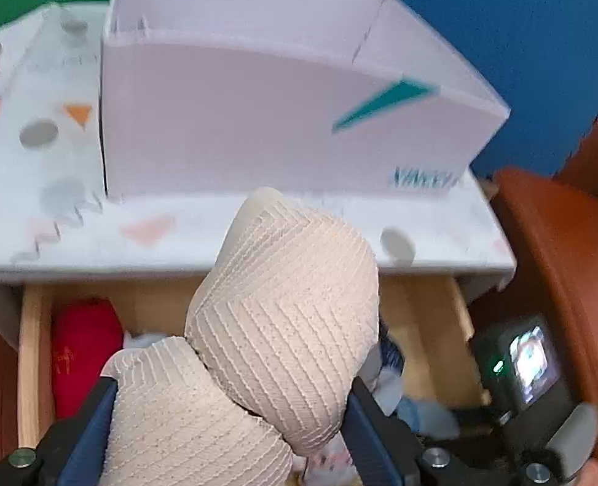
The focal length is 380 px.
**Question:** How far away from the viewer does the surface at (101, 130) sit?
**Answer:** 182 millimetres.

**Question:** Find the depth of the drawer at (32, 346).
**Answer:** 213 millimetres.

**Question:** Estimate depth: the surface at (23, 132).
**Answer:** 228 millimetres.

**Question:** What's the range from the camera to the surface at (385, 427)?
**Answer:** 85 millimetres.

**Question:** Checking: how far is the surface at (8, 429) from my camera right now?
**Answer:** 433 millimetres.

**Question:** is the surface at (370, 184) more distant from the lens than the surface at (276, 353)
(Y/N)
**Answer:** Y.

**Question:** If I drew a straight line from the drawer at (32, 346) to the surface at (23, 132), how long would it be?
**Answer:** 167 millimetres.

